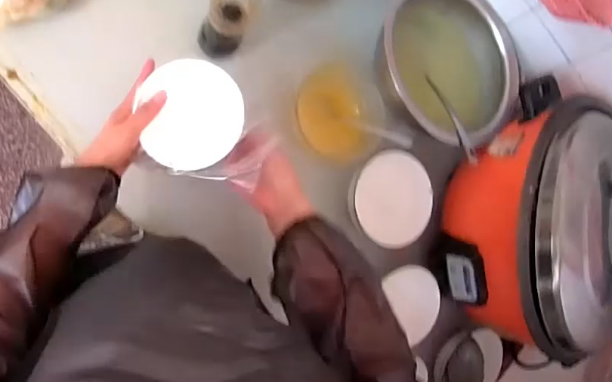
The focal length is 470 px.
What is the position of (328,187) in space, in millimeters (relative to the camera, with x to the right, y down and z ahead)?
(32, -5, 663)

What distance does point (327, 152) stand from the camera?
26.12 inches

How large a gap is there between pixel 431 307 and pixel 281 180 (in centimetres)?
36.0

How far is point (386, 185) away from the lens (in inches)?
26.91

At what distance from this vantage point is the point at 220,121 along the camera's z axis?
46.6 centimetres

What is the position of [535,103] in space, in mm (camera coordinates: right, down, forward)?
(356, -114, 632)

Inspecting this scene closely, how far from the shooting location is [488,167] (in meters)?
0.64

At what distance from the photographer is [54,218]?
35.9 cm

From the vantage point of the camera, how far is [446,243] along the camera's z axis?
2.285 feet

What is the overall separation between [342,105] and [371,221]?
0.596 feet

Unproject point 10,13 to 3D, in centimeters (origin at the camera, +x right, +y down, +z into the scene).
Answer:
(-39.6, -24.6, 50.8)

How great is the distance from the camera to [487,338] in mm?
779

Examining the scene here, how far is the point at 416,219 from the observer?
69.7 cm

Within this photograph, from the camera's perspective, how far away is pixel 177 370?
27.9cm
